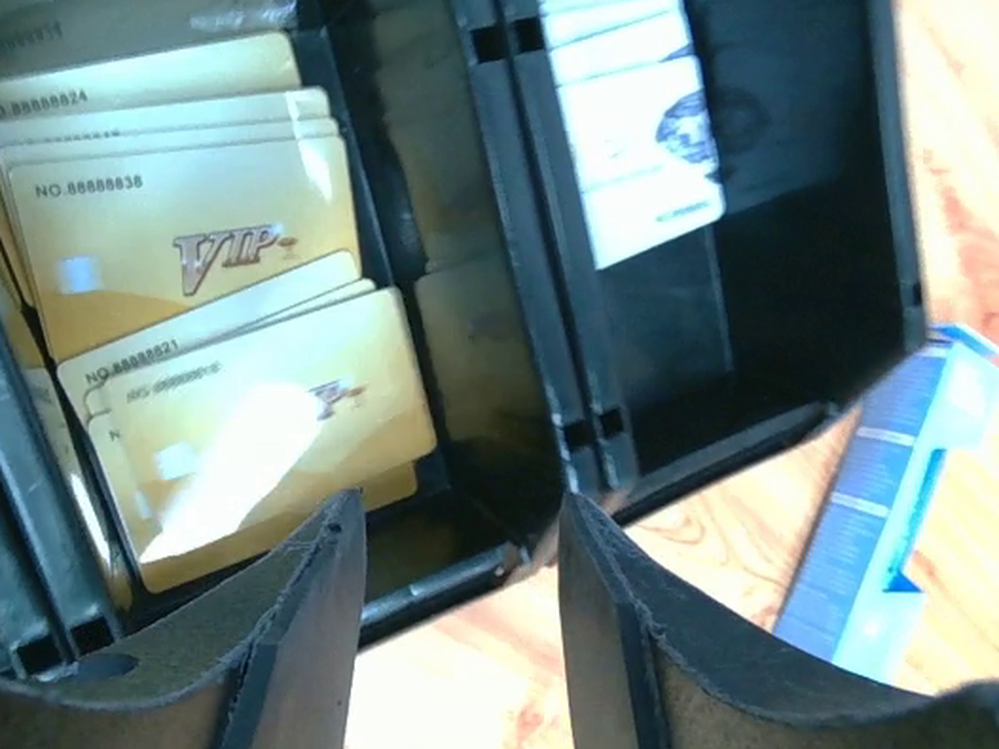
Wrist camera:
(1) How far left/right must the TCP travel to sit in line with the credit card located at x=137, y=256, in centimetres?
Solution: 8.6 centimetres to the left
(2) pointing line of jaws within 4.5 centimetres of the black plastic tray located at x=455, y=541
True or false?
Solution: False
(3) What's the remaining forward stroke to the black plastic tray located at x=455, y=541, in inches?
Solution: Roughly 1.6 inches
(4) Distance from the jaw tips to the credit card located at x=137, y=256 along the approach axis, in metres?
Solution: Roughly 0.087 metres
